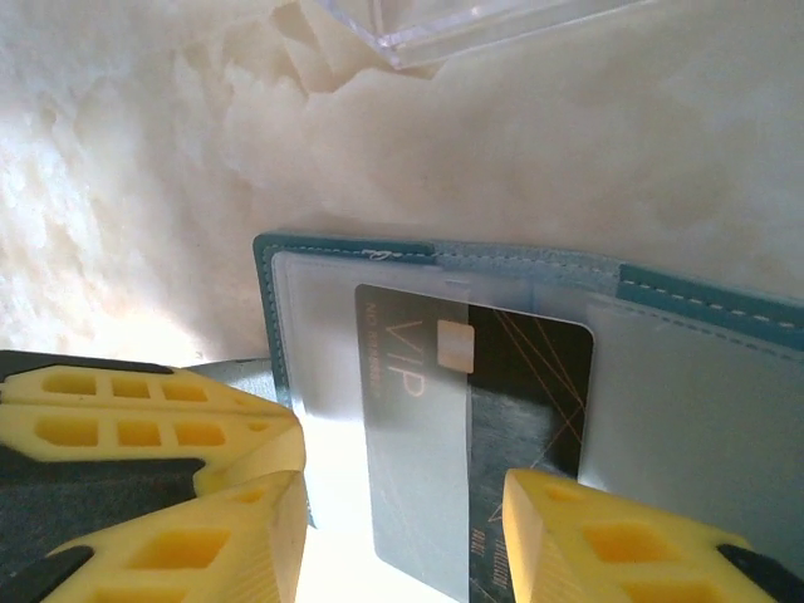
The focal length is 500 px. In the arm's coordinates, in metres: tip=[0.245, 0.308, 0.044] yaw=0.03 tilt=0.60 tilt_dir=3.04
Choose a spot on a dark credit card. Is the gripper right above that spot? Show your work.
Dark credit card: pixel (503, 377)
Going straight down, the gripper lands at: (472, 421)
Offset right in the image ≈ 0.005 m
Offset up in the image ≈ 0.013 m
Image right, in the arm's axes = (cos(yaw), sin(yaw)) = (cos(0.03), sin(0.03)) = (1.000, 0.030)
Image up, in the arm's axes = (-sin(yaw), cos(yaw)) = (-0.030, 1.000)
Move = offset right × image right + offset up × image up = 0.005 × (1.000, 0.030) + 0.013 × (-0.030, 1.000) = (0.005, 0.013) m
Target = tip + move = (0.245, 0.308) + (0.005, 0.013) = (0.250, 0.321) m
Distance to move = √(0.005² + 0.013²) = 0.014 m
Lined up (within 0.02 m)? 0.014 < 0.02, so yes
